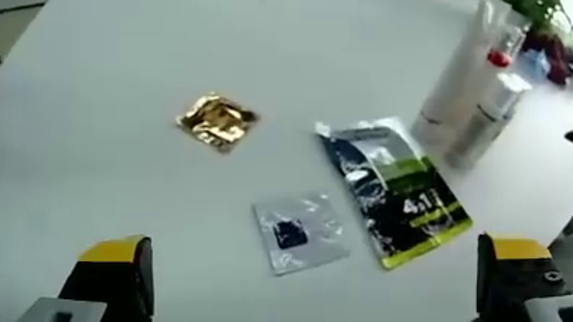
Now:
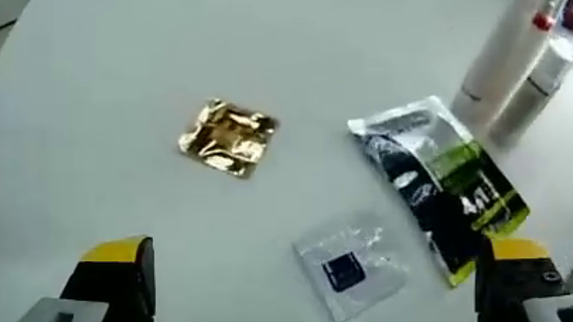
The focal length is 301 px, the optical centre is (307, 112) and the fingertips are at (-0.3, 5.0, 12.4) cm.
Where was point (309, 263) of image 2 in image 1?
[263, 223]
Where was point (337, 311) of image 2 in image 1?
[278, 263]
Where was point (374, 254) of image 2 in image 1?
[319, 228]
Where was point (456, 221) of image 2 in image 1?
[397, 216]
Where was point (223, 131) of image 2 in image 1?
[214, 116]
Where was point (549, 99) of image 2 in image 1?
[501, 127]
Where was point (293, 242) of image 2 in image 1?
[253, 204]
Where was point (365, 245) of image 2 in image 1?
[313, 219]
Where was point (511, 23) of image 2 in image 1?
[465, 56]
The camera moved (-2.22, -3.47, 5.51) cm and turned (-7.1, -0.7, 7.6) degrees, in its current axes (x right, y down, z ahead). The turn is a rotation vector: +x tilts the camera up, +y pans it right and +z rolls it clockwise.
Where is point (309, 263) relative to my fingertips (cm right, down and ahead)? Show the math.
Same point in image 1: (263, 223)
Lens distortion: too large to triangulate
Estimated depth ≈ 17.4 cm
Right of the camera ≈ 0.1 cm
Down from the camera ≈ 9.6 cm
Offset = (right, down, depth) − fingertips = (0.1, 9.6, 17.4) − (-0.3, 5.0, 12.4) = (0.4, 4.6, 5.0) cm
Would the fingertips close on that exact spot? no
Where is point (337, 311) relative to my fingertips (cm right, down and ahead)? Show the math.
Same point in image 1: (278, 263)
Lens distortion: too large to triangulate
Estimated depth ≈ 15.3 cm
Right of the camera ≈ 1.8 cm
Down from the camera ≈ 12.1 cm
Offset = (right, down, depth) − fingertips = (1.8, 12.1, 15.3) − (-0.3, 5.0, 12.4) = (2.1, 7.1, 2.9) cm
Would the fingertips close on that exact spot? no
